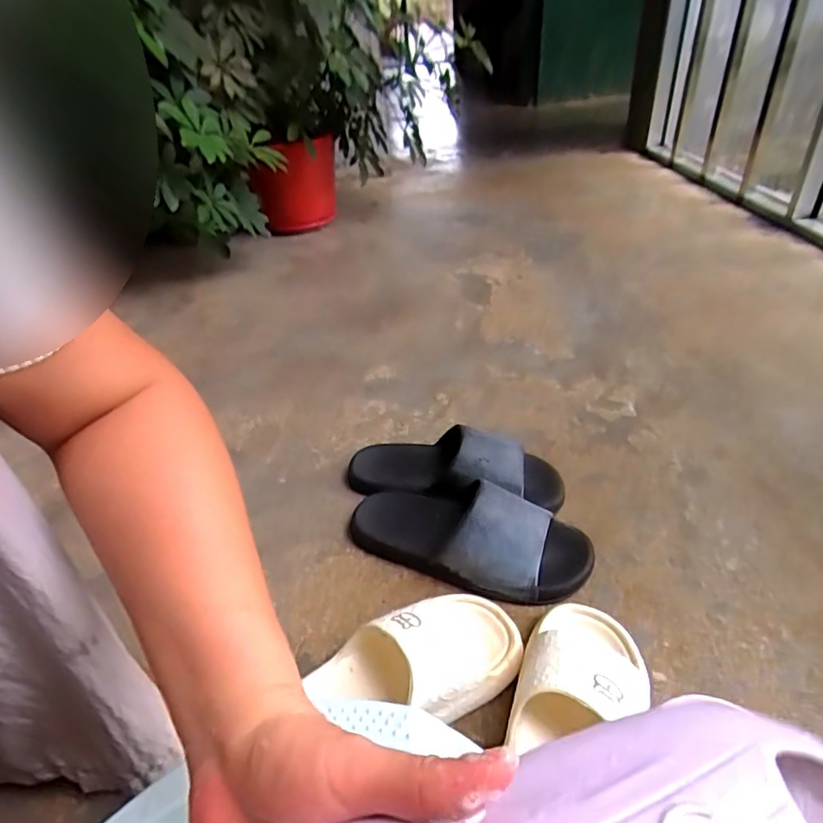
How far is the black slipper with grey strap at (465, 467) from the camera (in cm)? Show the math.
Edge pixels: (349, 461), (562, 480)
True span parallel to the image plane: about 26.6 cm
Apparent span = sqrt((562 - 349)^2 + (480 - 461)^2) = 214 px
Focal length: about 550 px
Depth = focal length * true span / apparent span = 550 * 26.6 / 214 = 68.4 cm
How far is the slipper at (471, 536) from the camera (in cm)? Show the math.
Edge pixels: (362, 499), (585, 583)
True span parallel to the image plane: about 25.9 cm
Apparent span = sqrt((585 - 362)^2 + (583 - 499)^2) = 238 px
Depth = focal length * true span / apparent span = 550 * 25.9 / 238 = 59.9 cm
